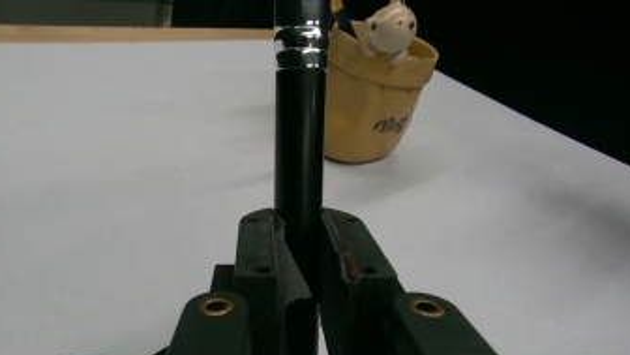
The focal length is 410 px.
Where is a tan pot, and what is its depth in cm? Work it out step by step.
Pixel: (374, 89)
Edge pixels: (371, 159), (383, 55)
Span in the image = √((383 − 371)² + (159 − 55)²) = 105 px
Actual span ≈ 7.2 cm
Depth = focal length × actual span ÷ span in the image = 410 × 7.2 ÷ 105 = 28.1 cm
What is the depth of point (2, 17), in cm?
138.6
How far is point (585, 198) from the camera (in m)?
0.35
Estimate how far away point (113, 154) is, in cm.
23.8
